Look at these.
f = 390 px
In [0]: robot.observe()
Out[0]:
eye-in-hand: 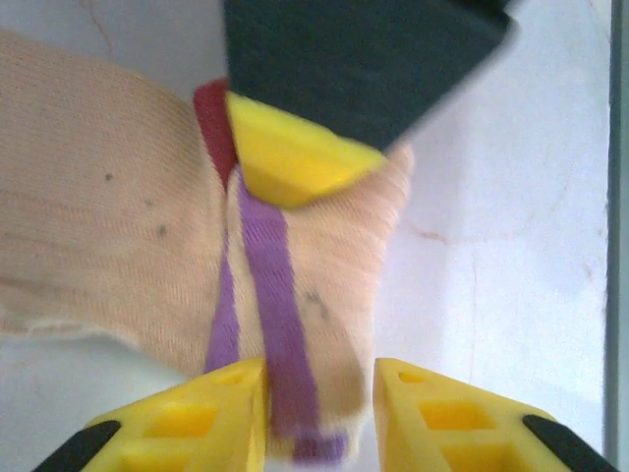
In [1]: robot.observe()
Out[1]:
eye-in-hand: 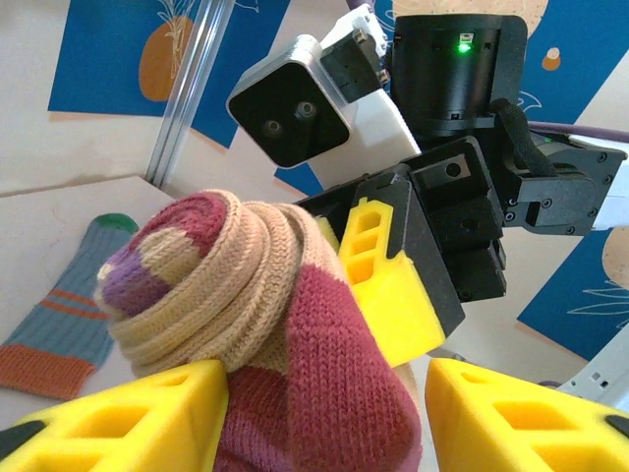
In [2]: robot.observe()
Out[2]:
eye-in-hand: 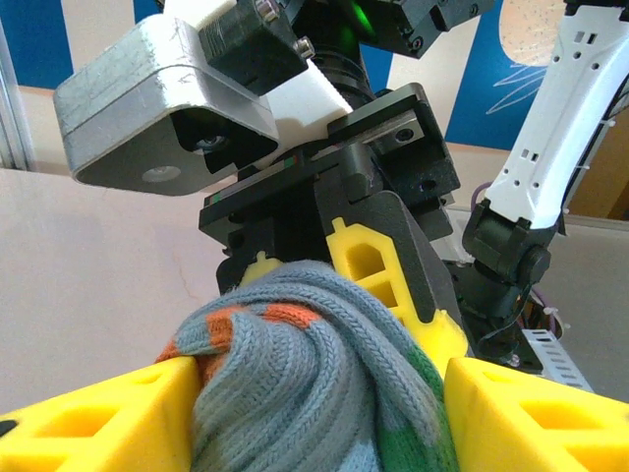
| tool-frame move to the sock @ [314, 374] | left 0.1 cm, then up 1.3 cm, then back 1.1 cm |
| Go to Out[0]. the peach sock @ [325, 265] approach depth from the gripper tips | 1.9 cm |
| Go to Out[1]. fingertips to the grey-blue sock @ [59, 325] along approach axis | 24.4 cm |
